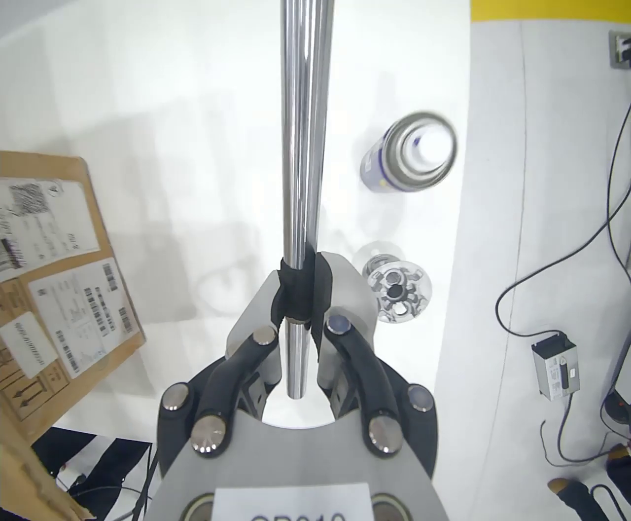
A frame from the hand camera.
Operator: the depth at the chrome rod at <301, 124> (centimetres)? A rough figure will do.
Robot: Depth: 8 centimetres.
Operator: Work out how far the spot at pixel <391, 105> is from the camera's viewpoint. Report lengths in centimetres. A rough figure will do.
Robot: About 21 centimetres from the camera.
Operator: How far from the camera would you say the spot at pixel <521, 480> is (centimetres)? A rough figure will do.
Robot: It's 109 centimetres away.
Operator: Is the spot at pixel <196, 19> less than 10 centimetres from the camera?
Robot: no
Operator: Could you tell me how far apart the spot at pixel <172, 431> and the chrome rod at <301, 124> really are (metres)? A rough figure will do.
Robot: Roughly 0.10 metres in a straight line.
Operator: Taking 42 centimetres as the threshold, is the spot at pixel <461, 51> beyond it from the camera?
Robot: no
